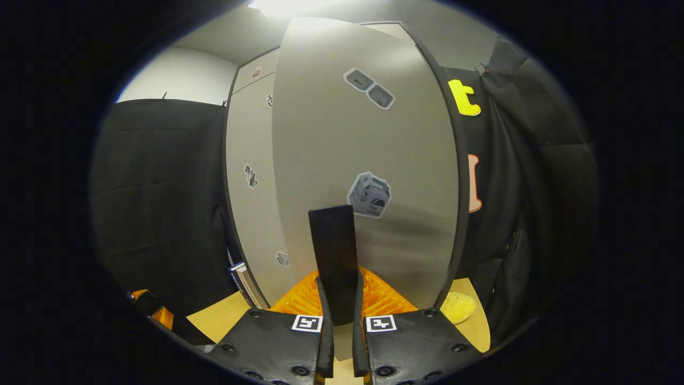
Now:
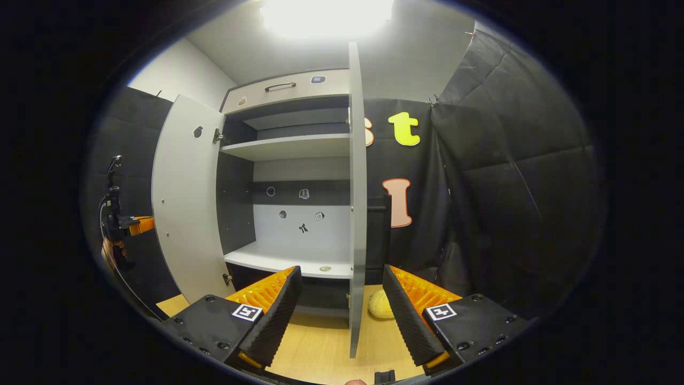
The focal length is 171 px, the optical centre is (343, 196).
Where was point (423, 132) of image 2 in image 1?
[481, 101]
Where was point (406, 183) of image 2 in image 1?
[475, 159]
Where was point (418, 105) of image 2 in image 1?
[466, 73]
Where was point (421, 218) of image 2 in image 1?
[490, 201]
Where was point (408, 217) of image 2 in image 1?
[478, 200]
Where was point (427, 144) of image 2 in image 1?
[488, 115]
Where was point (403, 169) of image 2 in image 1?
[470, 143]
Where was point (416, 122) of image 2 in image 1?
[471, 90]
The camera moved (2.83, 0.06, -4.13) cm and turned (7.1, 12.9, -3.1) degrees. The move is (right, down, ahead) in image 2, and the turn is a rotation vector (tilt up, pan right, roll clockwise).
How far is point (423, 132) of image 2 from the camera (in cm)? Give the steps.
In image 1: (481, 101)
Lens distortion: too large to triangulate
Estimated depth ≈ 23.0 cm
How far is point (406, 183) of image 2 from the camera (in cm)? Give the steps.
In image 1: (475, 159)
Lens distortion: too large to triangulate
Estimated depth ≈ 23.0 cm
